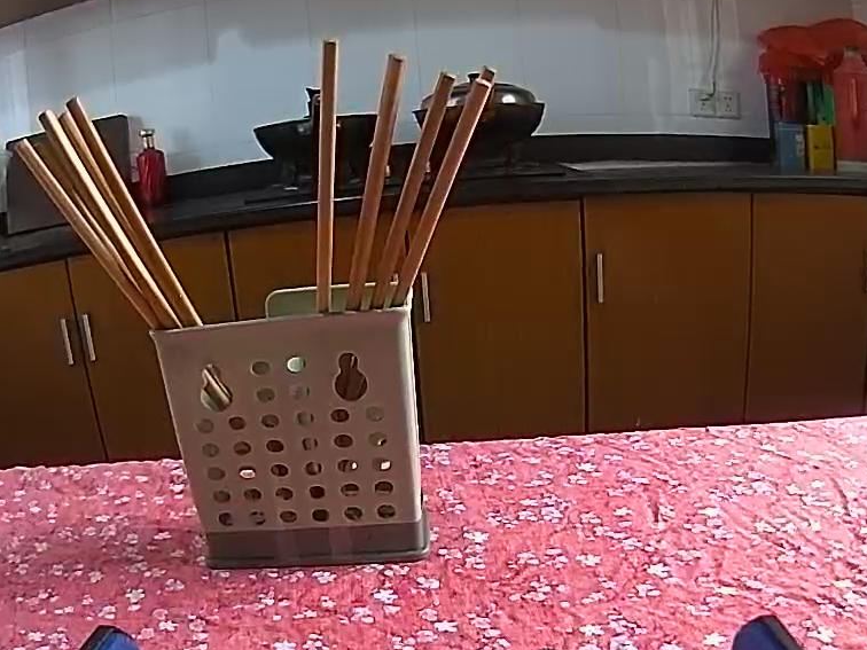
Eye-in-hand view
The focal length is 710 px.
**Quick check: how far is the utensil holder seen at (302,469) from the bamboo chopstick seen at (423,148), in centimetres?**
~17.6 centimetres.

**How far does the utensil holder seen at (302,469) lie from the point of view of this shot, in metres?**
~0.368 metres.

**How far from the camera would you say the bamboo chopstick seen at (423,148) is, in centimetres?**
~28.5 centimetres.

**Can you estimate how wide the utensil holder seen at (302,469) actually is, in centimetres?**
~12.8 centimetres.

